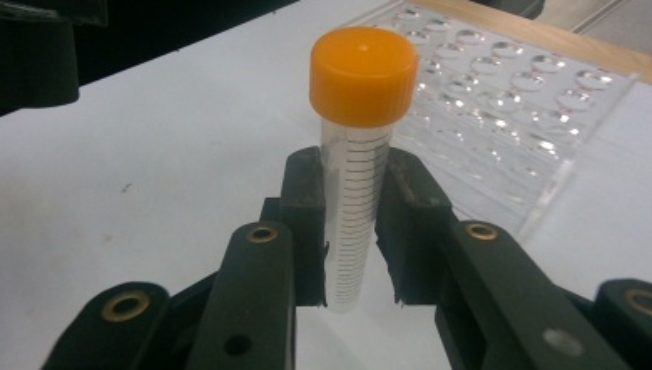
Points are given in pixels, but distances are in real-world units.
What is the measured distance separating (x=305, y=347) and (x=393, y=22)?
0.673 feet

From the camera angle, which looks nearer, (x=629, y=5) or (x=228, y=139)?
(x=228, y=139)

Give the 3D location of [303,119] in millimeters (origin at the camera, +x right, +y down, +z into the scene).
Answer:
(-18, -51, 287)

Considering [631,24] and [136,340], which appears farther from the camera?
[631,24]

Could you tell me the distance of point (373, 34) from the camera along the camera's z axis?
0.226 feet

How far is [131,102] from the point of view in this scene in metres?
0.308

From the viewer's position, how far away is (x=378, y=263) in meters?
0.201

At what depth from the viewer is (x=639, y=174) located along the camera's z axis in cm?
23.7

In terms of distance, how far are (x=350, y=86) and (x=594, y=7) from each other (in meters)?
2.584

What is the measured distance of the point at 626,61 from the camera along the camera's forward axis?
36.4cm

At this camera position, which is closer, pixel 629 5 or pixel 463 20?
pixel 463 20

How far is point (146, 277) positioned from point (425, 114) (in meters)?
0.180

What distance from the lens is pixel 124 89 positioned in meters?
0.323

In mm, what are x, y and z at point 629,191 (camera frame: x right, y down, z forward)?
(191, 4, 228)

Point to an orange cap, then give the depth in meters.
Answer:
(363,79), 0.060 meters

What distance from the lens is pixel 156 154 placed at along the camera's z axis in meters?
0.264

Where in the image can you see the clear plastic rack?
[505,107]

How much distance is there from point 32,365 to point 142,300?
170 millimetres

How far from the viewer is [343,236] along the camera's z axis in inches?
3.81
